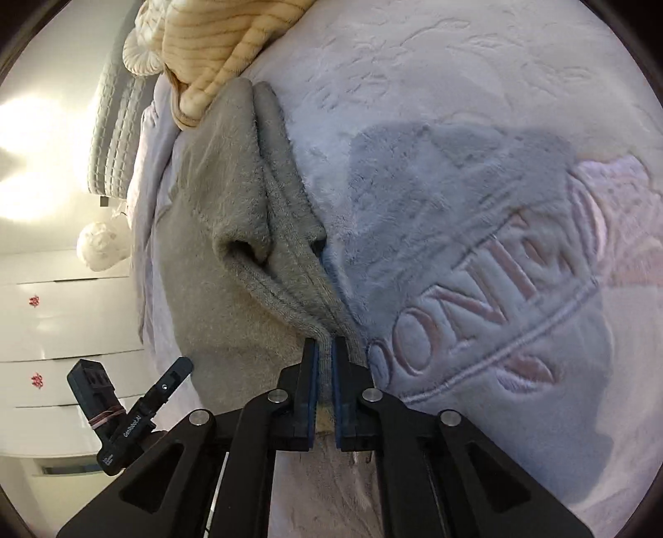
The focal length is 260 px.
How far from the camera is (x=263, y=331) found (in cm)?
13.5

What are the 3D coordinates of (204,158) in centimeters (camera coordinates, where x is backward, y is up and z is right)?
(-16.5, 9.7, -9.4)

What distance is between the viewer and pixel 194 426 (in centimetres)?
6.0

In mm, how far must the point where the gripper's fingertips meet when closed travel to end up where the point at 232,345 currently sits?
74

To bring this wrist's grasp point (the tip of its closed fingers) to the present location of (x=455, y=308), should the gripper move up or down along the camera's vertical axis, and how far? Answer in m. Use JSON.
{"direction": "up", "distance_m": 0.028}

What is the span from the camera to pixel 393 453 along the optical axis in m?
0.05

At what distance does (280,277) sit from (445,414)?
0.09 metres

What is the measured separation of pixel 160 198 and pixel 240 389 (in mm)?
462

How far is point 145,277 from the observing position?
58.6 cm

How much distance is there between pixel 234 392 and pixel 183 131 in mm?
419

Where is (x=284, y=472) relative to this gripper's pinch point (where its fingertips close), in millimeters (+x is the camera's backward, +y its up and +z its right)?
(-11, -96, -30)

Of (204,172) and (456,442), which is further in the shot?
(204,172)

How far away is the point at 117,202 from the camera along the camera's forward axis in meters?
1.42

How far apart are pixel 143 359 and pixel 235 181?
2.16 meters

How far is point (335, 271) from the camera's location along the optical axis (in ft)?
0.35

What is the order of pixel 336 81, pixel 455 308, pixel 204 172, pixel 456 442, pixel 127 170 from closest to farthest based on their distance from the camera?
1. pixel 456 442
2. pixel 455 308
3. pixel 336 81
4. pixel 204 172
5. pixel 127 170

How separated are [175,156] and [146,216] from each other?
26.0 cm

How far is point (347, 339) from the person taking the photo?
10.2 centimetres

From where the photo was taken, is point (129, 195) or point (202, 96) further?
point (129, 195)

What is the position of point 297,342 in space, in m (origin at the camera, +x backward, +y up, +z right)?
(-0.117, -0.028, -0.013)

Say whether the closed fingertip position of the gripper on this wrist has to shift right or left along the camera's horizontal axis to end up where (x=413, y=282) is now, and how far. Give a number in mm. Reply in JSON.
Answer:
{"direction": "right", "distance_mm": 30}

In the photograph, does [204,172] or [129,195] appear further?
[129,195]

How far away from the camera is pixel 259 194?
12.2 centimetres

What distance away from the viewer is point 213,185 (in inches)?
6.24

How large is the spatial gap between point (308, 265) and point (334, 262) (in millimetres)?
11

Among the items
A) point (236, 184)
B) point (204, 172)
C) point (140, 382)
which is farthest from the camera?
point (140, 382)

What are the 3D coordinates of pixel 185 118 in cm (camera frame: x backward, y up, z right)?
(-23.7, 20.7, -17.6)
